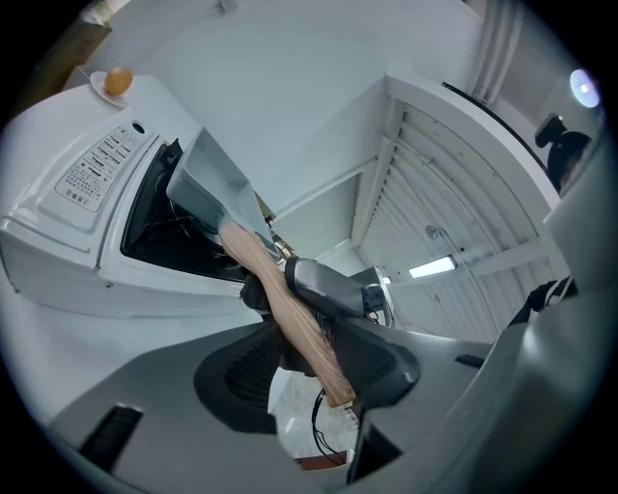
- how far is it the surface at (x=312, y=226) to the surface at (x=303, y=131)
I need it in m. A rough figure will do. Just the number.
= 2.1
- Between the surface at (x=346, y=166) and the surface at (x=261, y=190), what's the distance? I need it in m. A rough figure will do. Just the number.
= 1.1
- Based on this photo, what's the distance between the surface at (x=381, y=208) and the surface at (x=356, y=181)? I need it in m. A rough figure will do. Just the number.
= 0.9
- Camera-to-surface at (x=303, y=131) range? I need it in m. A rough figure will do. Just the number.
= 1.1
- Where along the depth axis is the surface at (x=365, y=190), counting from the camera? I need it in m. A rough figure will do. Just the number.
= 2.6
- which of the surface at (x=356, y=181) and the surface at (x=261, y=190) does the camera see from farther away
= surface at (x=356, y=181)
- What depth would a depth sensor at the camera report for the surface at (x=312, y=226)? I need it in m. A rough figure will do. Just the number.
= 3.1
